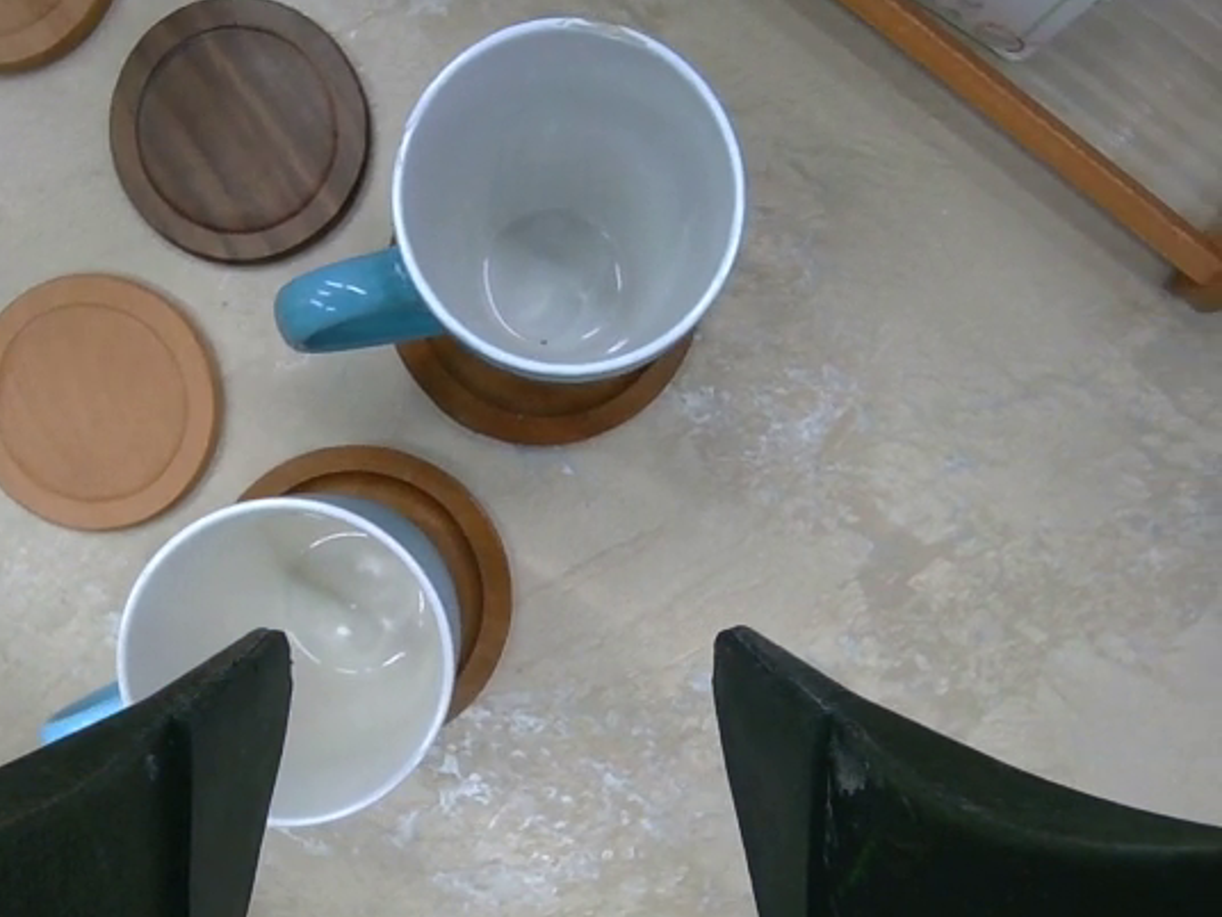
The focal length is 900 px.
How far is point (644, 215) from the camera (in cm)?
27.0
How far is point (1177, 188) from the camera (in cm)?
31.4
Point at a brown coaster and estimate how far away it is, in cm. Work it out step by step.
Position in the image: (242, 119)
Edge pixels: (110, 128), (368, 128)
Size in the image = 368 - 110 = 258 px
True size ≈ 9.0 cm
Distance = focal length · true size / size in the image = 900 · 9.0 / 258 = 31.4 cm
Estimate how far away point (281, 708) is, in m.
0.14
